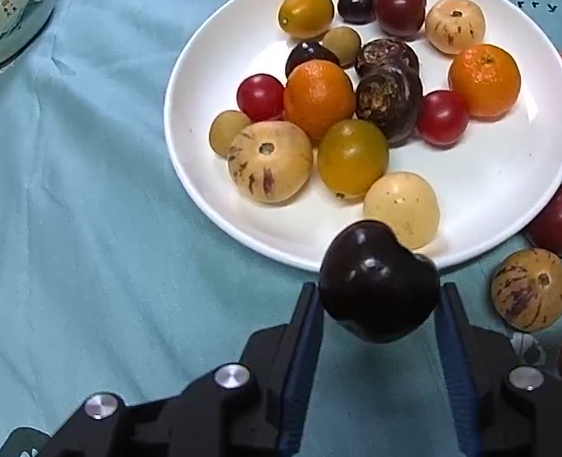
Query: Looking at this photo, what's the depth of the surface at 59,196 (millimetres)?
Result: 284 millimetres.
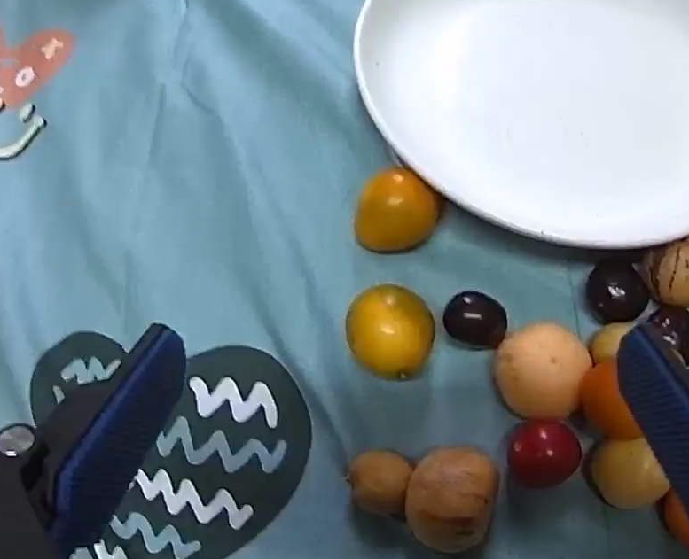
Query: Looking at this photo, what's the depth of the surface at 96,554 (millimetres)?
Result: 219 millimetres.
